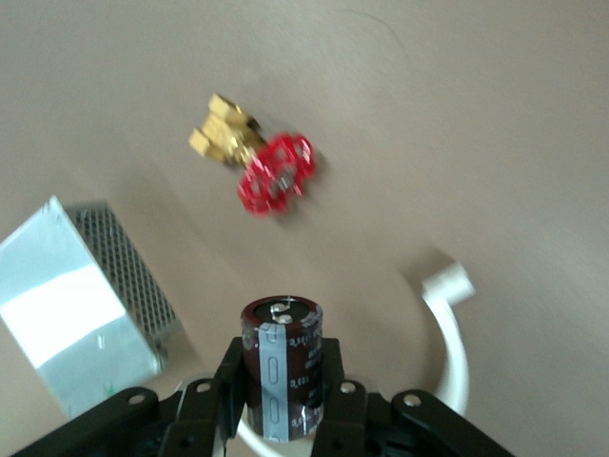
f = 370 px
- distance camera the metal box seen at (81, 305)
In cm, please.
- 24 cm from the camera.
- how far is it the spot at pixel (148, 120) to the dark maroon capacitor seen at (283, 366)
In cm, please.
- Around 20 cm.
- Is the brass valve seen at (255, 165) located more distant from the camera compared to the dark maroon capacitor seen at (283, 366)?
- yep
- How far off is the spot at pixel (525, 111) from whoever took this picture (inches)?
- It's about 8 in away.
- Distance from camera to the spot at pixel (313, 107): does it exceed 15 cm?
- yep
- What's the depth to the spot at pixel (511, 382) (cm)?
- Its depth is about 22 cm.
